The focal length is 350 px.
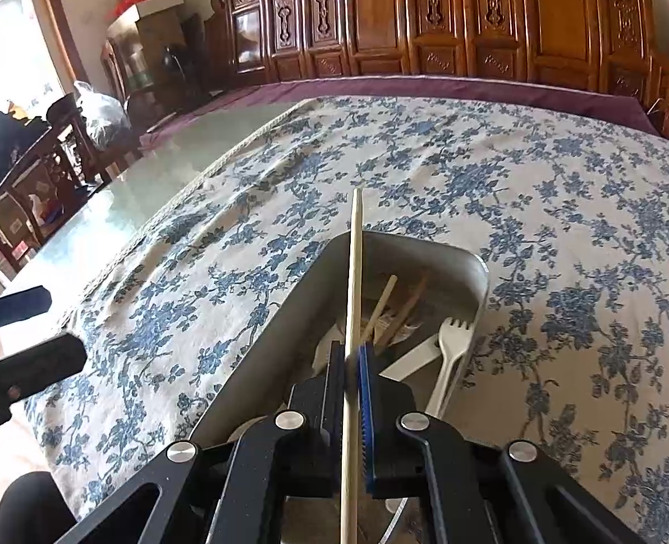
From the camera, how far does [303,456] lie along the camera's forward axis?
0.071 m

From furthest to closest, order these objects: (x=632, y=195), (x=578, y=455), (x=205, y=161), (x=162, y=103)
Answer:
(x=162, y=103) → (x=205, y=161) → (x=632, y=195) → (x=578, y=455)

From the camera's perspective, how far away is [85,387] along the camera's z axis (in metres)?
0.282

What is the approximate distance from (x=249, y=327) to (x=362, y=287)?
0.104 m

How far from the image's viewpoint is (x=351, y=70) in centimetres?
126.7

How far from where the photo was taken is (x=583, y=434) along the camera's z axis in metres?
0.162

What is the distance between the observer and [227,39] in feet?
4.912

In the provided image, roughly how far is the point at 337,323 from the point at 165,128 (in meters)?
1.501

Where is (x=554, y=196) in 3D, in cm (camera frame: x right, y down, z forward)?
(24.5, -8.5, 32.4)

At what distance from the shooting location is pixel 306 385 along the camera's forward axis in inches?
3.84

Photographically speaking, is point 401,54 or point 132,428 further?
point 401,54

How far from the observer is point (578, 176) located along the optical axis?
0.340 m

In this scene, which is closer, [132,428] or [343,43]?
[132,428]

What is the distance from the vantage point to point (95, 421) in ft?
0.819

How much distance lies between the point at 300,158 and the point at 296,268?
24.0 cm

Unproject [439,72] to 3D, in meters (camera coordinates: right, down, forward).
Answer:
(0.380, -0.742, 1.086)

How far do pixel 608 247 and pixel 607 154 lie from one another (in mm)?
220

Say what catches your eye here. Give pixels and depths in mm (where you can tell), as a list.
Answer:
- white rectangular tray [264, 339]: 217 mm
- pale chopstick [353, 283]
- white plastic fork [452, 344]: 215 mm
